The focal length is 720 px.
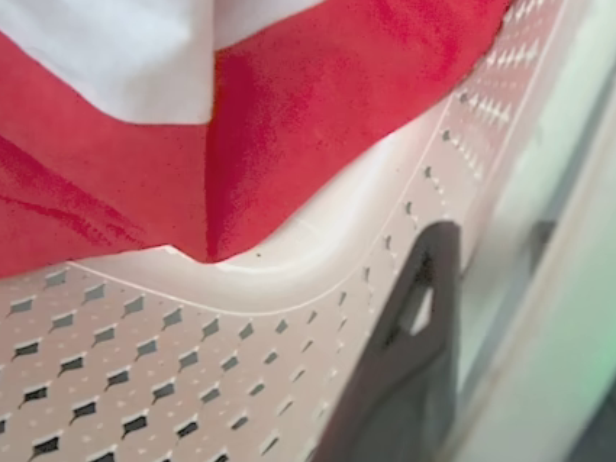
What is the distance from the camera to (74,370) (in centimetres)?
23.1

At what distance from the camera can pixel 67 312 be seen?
0.811 feet

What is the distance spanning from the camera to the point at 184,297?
26.3 cm

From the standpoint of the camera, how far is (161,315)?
0.836 feet

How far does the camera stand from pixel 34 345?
238 mm
